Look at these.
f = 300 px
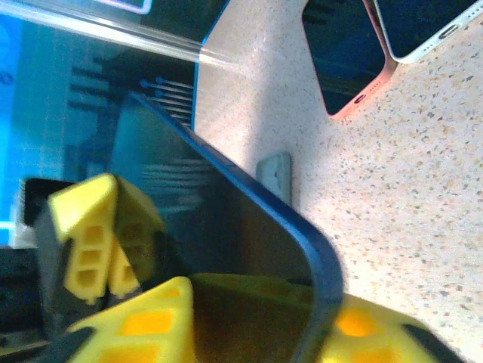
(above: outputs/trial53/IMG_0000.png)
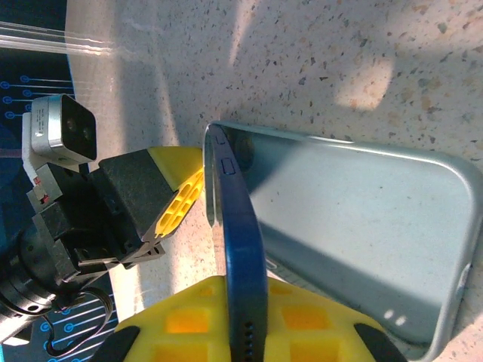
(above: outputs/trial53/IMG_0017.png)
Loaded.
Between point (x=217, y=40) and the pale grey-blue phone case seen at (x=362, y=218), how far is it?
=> Around 0.140 meters, point to point.
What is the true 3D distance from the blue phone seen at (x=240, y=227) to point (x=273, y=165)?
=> approx 0.094 meters
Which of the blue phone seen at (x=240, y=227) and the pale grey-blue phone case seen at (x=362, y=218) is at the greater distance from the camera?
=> It's the pale grey-blue phone case.
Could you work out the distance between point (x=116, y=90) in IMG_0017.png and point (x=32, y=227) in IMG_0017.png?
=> That's roughly 0.252 meters.
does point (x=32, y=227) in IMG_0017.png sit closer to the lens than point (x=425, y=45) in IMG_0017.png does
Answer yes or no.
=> No
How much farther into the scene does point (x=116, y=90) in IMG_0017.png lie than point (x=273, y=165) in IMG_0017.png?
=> Just about 0.233 meters.
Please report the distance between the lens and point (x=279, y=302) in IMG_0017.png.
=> 0.073 meters.
